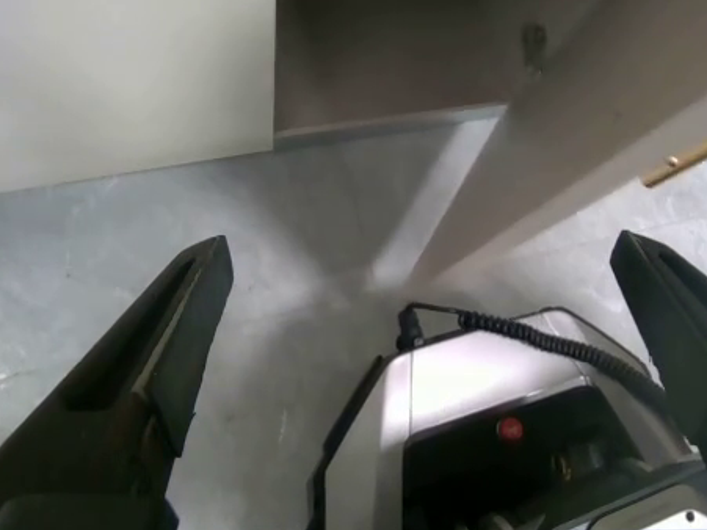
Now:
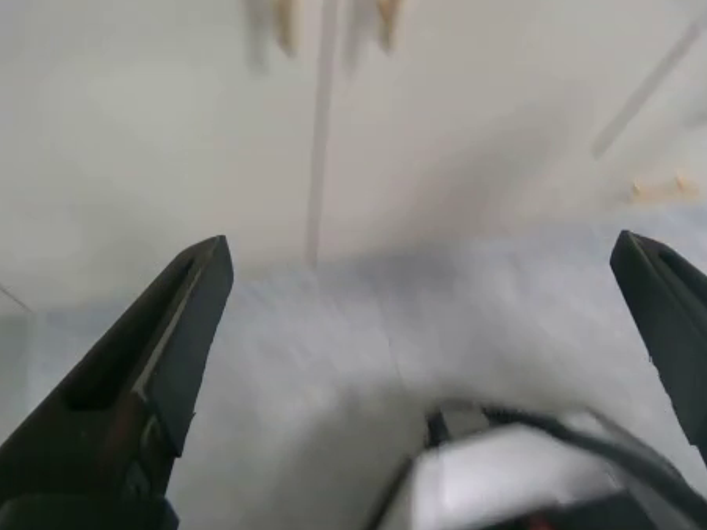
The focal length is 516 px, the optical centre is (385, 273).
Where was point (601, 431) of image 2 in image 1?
[576, 335]
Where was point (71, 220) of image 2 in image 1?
out of view
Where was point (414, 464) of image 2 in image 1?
[387, 366]
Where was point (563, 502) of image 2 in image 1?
[532, 400]
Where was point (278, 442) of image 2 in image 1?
[246, 338]
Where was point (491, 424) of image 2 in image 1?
[465, 328]
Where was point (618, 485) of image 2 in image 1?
[587, 383]
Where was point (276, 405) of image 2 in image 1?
[243, 300]
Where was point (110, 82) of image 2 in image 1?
out of view
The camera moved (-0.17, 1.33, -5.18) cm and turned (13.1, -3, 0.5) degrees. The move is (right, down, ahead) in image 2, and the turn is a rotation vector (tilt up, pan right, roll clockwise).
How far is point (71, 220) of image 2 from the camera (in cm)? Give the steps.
Same point in image 1: out of view, so can't triangulate
Depth ≈ 54.1 cm
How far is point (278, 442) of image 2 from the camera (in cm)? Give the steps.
Same point in image 1: (246, 338)
Lens distortion: small
With the camera's turn undone = (246, 338) rotated by (-13.1, 3, -0.5) degrees = (269, 463)
Shift in y = 463 - 442 = 21 px
Pixels from centre = 463 - 273 = 190 px
Depth = (focal length × move down - pixels from centre × move ahead) / shift = (516 × 1.33 - 190 × (-5.18)) / 21 = (686.28 - (-984.2)) / 21 = 1670.48 / 21 = 79.5 cm
